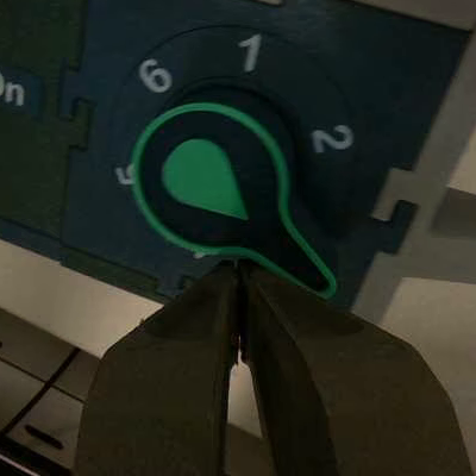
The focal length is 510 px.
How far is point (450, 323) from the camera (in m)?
0.241
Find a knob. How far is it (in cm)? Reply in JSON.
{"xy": [207, 182], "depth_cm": 12.8}
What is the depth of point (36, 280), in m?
0.309
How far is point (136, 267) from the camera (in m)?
0.172
